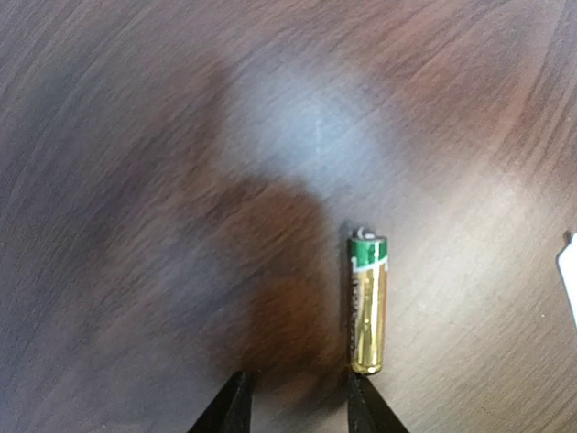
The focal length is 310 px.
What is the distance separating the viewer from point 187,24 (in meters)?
0.084

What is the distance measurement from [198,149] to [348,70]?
0.168 feet

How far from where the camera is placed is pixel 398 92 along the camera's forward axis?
0.281 ft

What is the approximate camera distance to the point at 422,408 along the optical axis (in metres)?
0.094

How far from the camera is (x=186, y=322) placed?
0.092 m

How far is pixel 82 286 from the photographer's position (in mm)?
92

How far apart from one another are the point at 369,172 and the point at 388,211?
0.013 meters

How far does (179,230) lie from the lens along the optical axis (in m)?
0.090

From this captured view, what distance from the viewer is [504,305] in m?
0.091

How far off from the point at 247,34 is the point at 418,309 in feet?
0.339

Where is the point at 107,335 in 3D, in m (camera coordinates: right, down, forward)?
(-0.066, 0.043, 0.093)

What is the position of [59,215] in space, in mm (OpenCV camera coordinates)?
(-82, -1, 90)

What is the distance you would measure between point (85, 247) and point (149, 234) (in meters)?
0.027

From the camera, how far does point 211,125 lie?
0.087 m

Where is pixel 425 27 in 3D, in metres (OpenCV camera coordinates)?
(0.045, -0.064, 0.084)

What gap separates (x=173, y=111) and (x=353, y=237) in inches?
2.64

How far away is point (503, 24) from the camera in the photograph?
3.24 inches

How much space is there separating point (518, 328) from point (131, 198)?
0.485 ft
